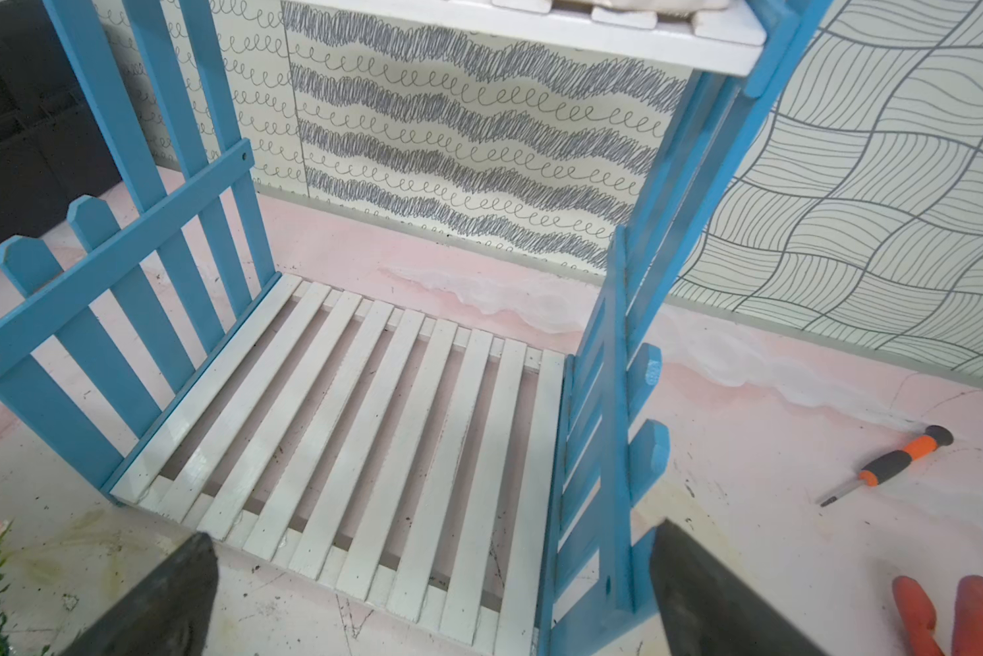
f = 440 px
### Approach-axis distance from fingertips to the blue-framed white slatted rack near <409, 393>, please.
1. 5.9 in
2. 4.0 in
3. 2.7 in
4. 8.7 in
4.

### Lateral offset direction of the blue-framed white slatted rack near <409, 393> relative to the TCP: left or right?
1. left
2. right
1.

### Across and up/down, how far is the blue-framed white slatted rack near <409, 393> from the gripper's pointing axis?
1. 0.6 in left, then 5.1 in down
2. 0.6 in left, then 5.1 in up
1.

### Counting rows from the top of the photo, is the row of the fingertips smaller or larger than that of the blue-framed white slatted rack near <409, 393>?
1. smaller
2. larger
2.

